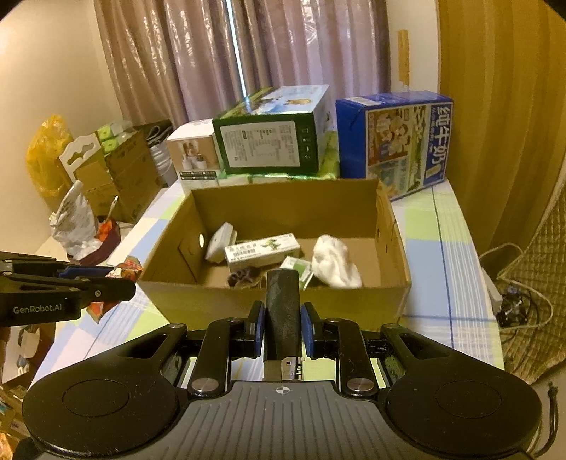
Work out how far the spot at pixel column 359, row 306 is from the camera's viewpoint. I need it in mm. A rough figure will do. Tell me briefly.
I'd estimate 280 mm.
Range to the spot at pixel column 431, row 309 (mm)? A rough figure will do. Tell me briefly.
358 mm, roughly.
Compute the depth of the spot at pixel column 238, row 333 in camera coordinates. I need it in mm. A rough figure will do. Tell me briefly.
Depth: 95 mm.
